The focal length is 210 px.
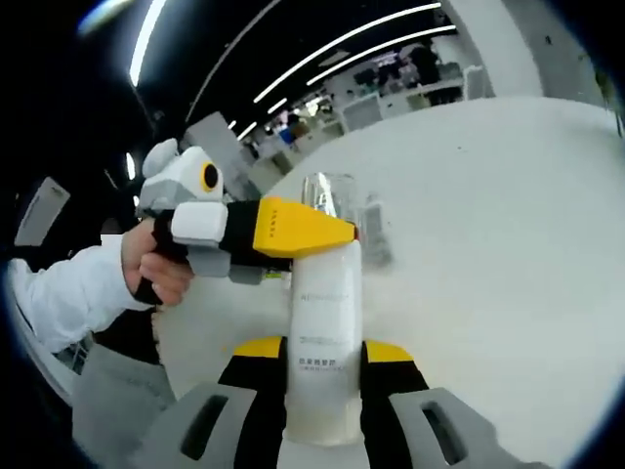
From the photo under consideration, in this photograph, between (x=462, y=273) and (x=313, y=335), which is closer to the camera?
(x=313, y=335)

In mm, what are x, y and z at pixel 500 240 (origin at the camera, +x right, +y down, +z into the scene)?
(172, -3, 149)

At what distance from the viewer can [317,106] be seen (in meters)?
4.26

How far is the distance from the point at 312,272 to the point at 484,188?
25.6 centimetres

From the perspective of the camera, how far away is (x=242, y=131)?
14.194 feet

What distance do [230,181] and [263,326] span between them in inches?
163.76

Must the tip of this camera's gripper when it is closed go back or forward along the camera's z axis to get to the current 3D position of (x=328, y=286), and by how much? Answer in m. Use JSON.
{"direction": "back", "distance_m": 0.023}

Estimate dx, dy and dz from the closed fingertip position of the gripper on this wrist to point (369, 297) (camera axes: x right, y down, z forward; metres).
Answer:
(0.032, -0.002, 0.067)

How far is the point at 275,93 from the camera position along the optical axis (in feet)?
12.94

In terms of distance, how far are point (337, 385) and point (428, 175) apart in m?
0.33

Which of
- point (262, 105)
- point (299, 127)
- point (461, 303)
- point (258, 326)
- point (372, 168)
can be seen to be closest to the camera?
point (461, 303)

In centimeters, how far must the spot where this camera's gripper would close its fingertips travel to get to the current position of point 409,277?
9.4

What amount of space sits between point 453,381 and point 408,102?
7.761 feet

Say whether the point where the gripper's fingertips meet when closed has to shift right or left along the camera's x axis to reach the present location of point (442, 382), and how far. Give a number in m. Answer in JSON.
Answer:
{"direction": "right", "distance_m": 0.070}

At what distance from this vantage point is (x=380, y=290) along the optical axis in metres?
0.19

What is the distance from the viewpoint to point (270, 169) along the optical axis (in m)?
3.46

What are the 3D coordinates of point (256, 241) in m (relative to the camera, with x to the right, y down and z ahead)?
(-0.032, -0.001, 0.092)

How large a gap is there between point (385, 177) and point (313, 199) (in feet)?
0.93

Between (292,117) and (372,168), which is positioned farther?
(292,117)

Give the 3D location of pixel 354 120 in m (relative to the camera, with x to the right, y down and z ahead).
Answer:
(0.247, -1.039, 1.513)

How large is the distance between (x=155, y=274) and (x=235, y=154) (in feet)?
14.68

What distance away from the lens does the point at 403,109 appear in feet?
5.63

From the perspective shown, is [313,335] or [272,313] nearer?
[313,335]

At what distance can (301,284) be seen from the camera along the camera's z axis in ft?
0.34

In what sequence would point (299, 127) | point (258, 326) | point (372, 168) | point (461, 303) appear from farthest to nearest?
point (299, 127)
point (372, 168)
point (258, 326)
point (461, 303)

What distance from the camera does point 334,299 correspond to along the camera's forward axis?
10.1cm

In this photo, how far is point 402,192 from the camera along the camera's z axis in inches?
11.76
